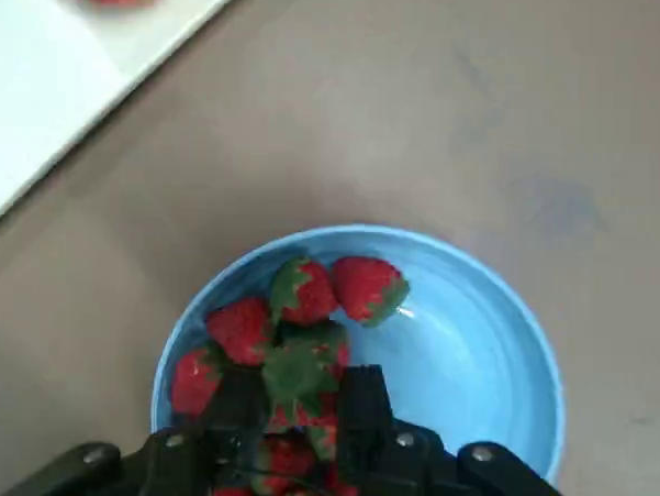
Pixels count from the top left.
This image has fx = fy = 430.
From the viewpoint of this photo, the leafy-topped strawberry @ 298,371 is 142 millimeters away.
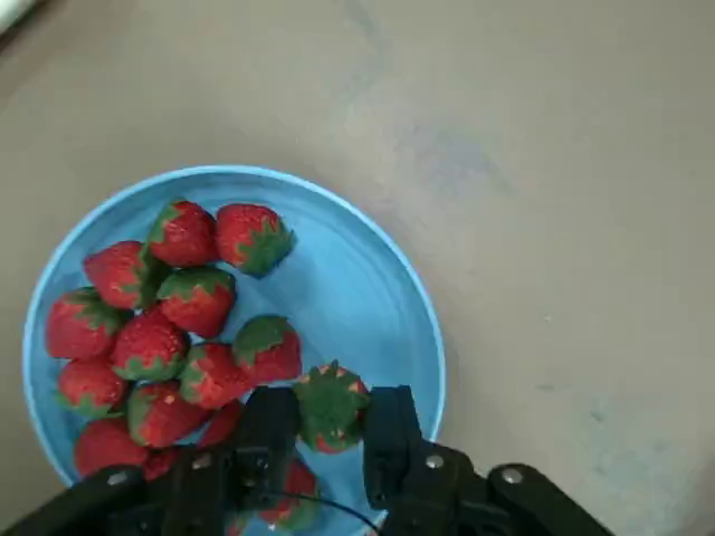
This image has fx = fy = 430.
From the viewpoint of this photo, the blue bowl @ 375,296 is 215 millimeters away.
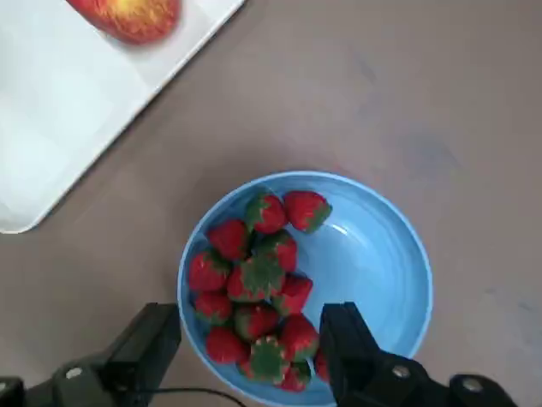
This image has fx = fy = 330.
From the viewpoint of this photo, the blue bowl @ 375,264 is 270 millimeters away.
